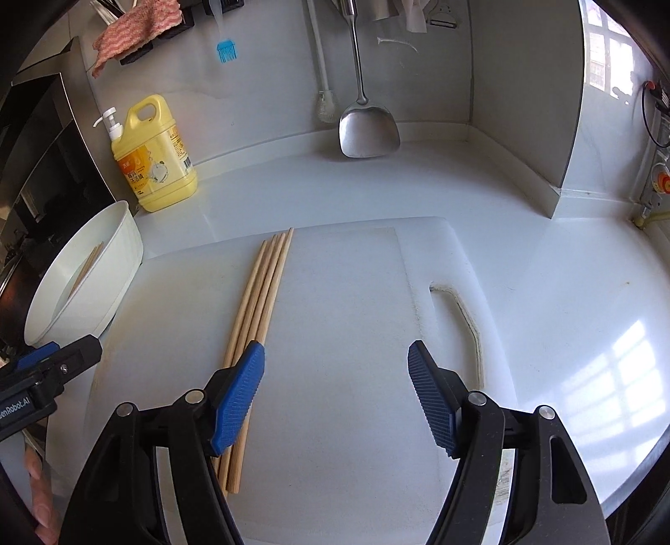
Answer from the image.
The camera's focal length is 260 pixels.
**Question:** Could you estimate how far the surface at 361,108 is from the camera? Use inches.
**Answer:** 12.7

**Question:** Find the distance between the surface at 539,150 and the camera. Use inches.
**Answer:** 9.3

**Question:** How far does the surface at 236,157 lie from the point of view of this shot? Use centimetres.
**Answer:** 42.3

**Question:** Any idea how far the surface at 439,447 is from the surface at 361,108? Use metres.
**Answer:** 0.418

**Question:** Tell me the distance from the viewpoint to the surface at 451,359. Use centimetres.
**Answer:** 15.6

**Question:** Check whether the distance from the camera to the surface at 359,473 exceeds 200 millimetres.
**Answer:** no

